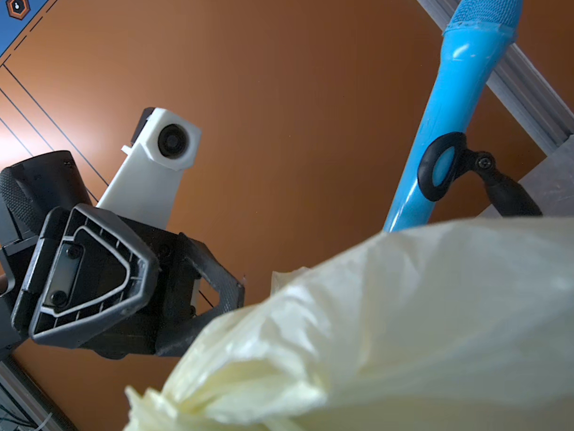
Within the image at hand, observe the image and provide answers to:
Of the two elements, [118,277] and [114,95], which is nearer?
[118,277]

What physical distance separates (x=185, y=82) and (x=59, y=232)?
1.405ft

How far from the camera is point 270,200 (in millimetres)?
569

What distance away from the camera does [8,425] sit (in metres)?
0.57

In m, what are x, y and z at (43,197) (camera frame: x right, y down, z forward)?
(-0.186, -0.012, 0.210)

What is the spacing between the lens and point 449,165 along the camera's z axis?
302mm

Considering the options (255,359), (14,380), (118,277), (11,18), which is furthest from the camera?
(14,380)

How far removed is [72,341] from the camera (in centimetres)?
14.2

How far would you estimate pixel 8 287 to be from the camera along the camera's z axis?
214 millimetres

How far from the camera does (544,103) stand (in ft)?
1.89

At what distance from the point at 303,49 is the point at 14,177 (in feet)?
1.56

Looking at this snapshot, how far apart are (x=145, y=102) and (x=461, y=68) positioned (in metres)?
0.47

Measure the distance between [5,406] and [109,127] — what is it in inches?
21.93

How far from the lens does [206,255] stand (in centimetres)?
17.8

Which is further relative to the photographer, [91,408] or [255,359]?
[91,408]

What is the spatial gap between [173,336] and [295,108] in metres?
0.45

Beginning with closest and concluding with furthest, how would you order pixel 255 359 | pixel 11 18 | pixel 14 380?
pixel 255 359 < pixel 11 18 < pixel 14 380

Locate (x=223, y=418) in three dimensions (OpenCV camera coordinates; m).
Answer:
(-0.014, 0.039, 0.068)

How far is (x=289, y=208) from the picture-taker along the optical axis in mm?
575

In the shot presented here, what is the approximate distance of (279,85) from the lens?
1.782ft

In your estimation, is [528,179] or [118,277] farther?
[528,179]

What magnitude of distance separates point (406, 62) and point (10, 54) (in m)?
0.71

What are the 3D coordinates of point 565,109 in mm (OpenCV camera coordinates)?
(415, -155, 567)
